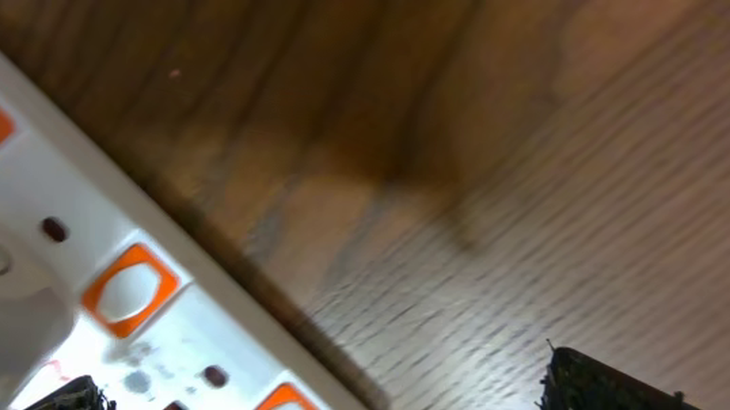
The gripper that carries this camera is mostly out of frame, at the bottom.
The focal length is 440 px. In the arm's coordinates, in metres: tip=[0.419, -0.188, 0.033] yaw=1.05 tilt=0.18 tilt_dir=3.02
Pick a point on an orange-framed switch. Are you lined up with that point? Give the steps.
Orange-framed switch: pixel (136, 285)
Where the gripper would land: (317, 324)
Gap right in the picture: about -0.044 m
Gap up in the picture: about 0.020 m
Picture right, in the arm's axes = (cos(yaw), sin(yaw)) = (cos(1.05), sin(1.05)) = (0.498, 0.867)
Picture up, in the arm's axes = (-sin(yaw), cos(yaw)) = (-0.867, 0.498)
Move = gap right * picture right + gap up * picture up = -0.044 * (0.498, 0.867) + 0.020 * (-0.867, 0.498) = (-0.039, -0.028) m
New position = tip + move = (0.419, -0.188) + (-0.039, -0.028) = (0.380, -0.216) m
Length of the move = sqrt((-0.039)^2 + (-0.028)^2) = 0.048 m
Lined up (within 0.02 m)? 0.048 >= 0.02, so no
